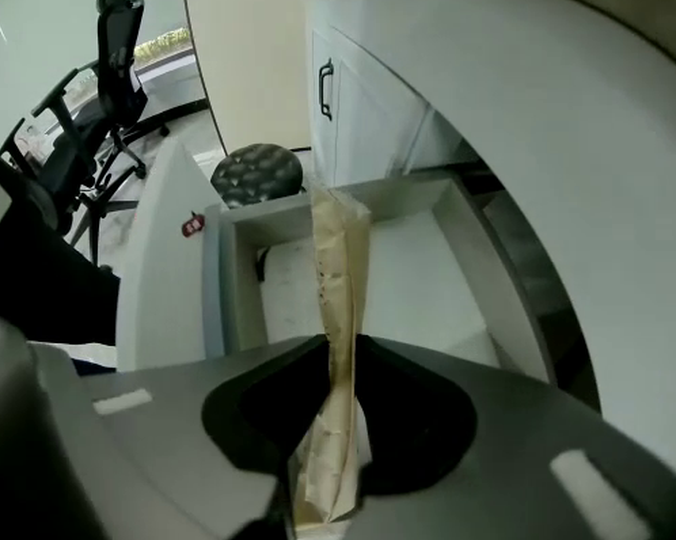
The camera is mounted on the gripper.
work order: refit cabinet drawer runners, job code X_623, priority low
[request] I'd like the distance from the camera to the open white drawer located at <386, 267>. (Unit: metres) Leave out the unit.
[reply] 0.203
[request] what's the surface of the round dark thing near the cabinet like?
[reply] bumpy, with a dimpled or quilted look
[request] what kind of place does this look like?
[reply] it looks like an indoor room with white cabinets and an office chair.
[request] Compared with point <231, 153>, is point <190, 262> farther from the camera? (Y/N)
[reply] N
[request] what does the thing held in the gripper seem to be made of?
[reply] brown paper, maybe with some plastic
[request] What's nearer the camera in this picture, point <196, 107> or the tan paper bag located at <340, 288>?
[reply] tan paper bag located at <340, 288>
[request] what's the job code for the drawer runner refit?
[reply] the job code is X_623.
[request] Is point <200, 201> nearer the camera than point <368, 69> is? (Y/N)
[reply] Y
